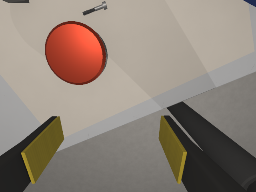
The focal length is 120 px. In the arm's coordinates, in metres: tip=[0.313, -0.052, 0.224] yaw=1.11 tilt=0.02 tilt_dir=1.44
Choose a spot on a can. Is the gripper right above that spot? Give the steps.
Can: pixel (75, 53)
Spot straight below the gripper: (115, 87)
Error right in the picture ≈ -0.052 m
Error up in the picture ≈ 0.060 m
Picture right, in the arm's axes = (cos(yaw), sin(yaw)) = (cos(1.11), sin(1.11)) = (0.445, 0.896)
Picture up, in the arm's axes = (-sin(yaw), cos(yaw)) = (-0.896, 0.445)
Move = error right · picture right + error up · picture up = -0.052 · (0.445, 0.896) + 0.060 · (-0.896, 0.445) = (-0.077, -0.020) m
Goal = tip + move = (0.313, -0.052) + (-0.077, -0.020) = (0.236, -0.072) m
Length of the move = √((-0.077)² + (-0.020)²) = 0.080 m
Lined up (within 0.02 m)? 0.080 ≥ 0.02, so no
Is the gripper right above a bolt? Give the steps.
Bolt: pixel (96, 8)
Spot straight below the gripper: (115, 87)
Error right in the picture ≈ -0.024 m
Error up in the picture ≈ 0.119 m
Picture right, in the arm's axes = (cos(yaw), sin(yaw)) = (cos(1.11), sin(1.11)) = (0.445, 0.896)
Picture up, in the arm's axes = (-sin(yaw), cos(yaw)) = (-0.896, 0.445)
Move = error right · picture right + error up · picture up = -0.024 · (0.445, 0.896) + 0.119 · (-0.896, 0.445) = (-0.117, 0.031) m
Goal = tip + move = (0.313, -0.052) + (-0.117, 0.031) = (0.196, -0.021) m
Length of the move = √((-0.117)² + 0.031²) = 0.121 m
Lined up (within 0.02 m)? 0.121 ≥ 0.02, so no
